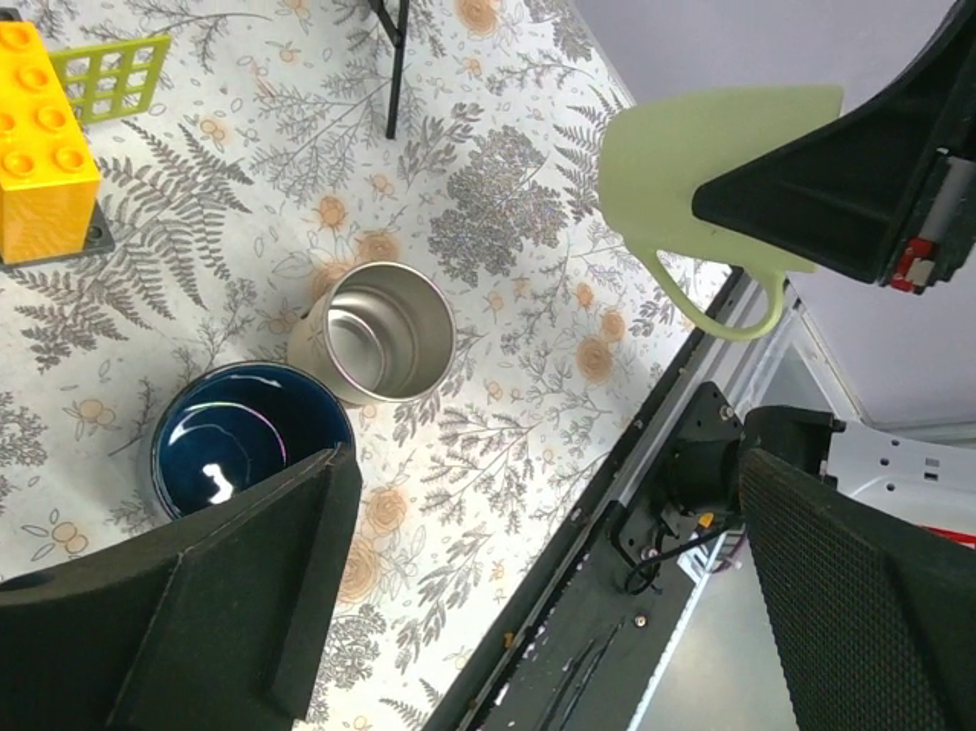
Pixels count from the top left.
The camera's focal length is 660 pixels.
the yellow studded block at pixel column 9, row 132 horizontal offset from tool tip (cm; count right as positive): -19.9
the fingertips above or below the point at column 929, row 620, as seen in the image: above
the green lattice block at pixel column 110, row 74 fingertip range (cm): 30.3
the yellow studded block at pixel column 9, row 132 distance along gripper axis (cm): 14.0
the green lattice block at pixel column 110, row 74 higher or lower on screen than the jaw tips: higher
